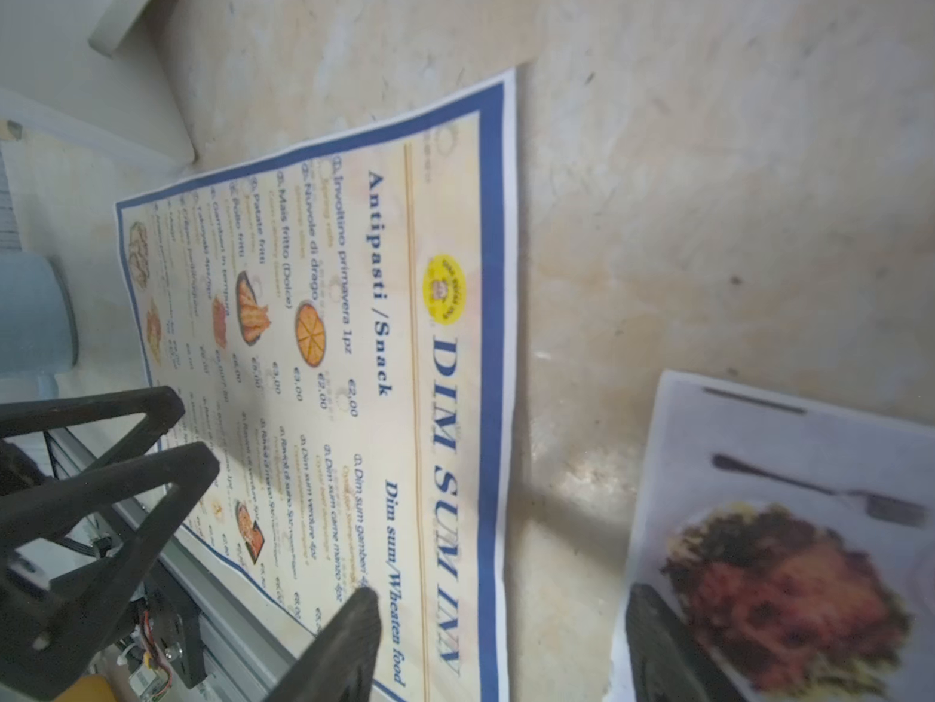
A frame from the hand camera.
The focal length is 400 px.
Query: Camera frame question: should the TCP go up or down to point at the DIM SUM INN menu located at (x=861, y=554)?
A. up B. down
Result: A
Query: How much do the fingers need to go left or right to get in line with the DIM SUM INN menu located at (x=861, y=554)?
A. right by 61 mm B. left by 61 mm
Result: A
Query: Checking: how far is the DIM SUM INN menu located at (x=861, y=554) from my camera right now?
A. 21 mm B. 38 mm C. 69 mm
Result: C
